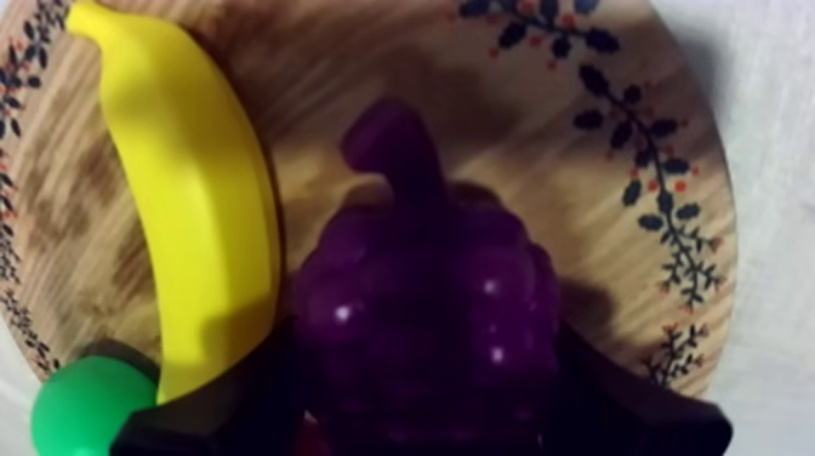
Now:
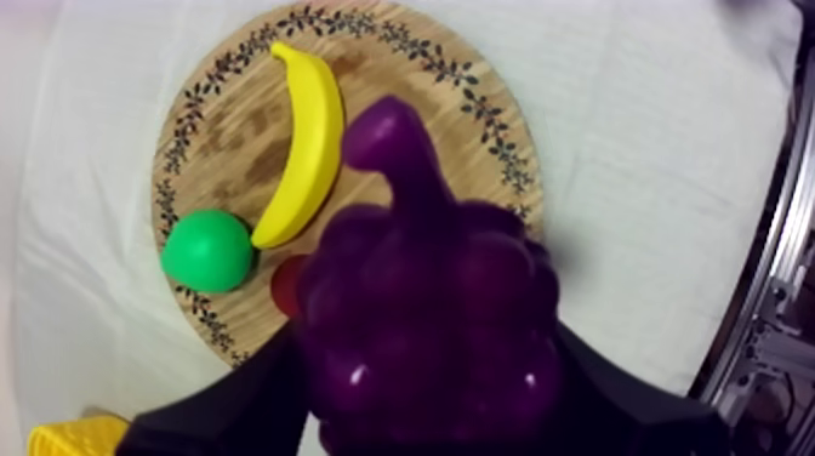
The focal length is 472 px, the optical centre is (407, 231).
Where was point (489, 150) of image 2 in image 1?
[641, 222]
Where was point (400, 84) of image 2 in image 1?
[401, 57]
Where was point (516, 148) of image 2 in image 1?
[699, 215]
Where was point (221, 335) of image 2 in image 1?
out of view
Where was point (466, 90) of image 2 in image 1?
[589, 70]
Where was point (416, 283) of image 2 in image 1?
moved
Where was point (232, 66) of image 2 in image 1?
[23, 74]
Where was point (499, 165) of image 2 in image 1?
[659, 253]
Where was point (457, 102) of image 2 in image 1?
[567, 104]
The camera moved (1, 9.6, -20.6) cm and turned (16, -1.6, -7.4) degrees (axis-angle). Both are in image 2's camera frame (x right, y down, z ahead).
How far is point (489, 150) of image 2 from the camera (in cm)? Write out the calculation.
In image 1: (641, 222)
Lens distortion: too large to triangulate
Depth by eye ≈ 32.1 cm
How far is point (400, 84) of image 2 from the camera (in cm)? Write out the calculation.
In image 1: (401, 57)
Lens distortion: too large to triangulate
Depth by eye ≈ 32.9 cm
